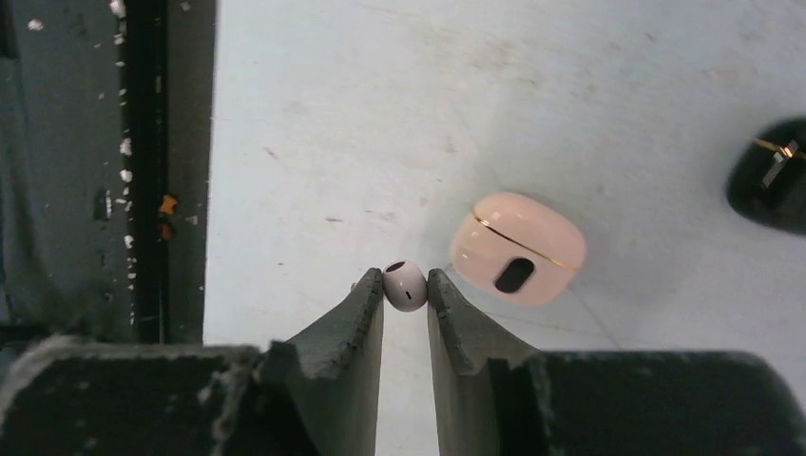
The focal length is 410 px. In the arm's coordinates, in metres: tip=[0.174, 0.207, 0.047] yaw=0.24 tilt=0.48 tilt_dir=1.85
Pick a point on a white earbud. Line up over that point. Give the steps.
White earbud: at (404, 279)
Going straight down, the gripper lands at: (404, 277)
Error right in the picture: about 0.000 m
Error up in the picture: about 0.004 m
Picture right, in the arm's axes = (cos(yaw), sin(yaw)) = (cos(0.24), sin(0.24)) = (0.971, 0.238)
Picture up, in the arm's axes = (-sin(yaw), cos(yaw)) = (-0.238, 0.971)
Move = error right * picture right + error up * picture up = 0.000 * (0.971, 0.238) + 0.004 * (-0.238, 0.971) = (-0.001, 0.004) m
New position = tip + move = (0.174, 0.207) + (-0.001, 0.004) = (0.173, 0.211) m
Distance to move = sqrt((-0.001)^2 + 0.004^2) = 0.004 m
Lined up already (within 0.02 m)? 0.004 < 0.02, so yes
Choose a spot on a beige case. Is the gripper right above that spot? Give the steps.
Beige case: at (516, 237)
Going straight down, the gripper lands at: (404, 277)
Error right in the picture: about 0.044 m
Error up in the picture: about 0.008 m
Picture right, in the arm's axes = (cos(yaw), sin(yaw)) = (cos(0.24), sin(0.24)) = (0.971, 0.238)
Picture up, in the arm's axes = (-sin(yaw), cos(yaw)) = (-0.238, 0.971)
Move = error right * picture right + error up * picture up = 0.044 * (0.971, 0.238) + 0.008 * (-0.238, 0.971) = (0.041, 0.018) m
New position = tip + move = (0.174, 0.207) + (0.041, 0.018) = (0.215, 0.225) m
Distance to move = sqrt(0.041^2 + 0.018^2) = 0.045 m
Lined up (within 0.02 m)? 0.045 >= 0.02, so no
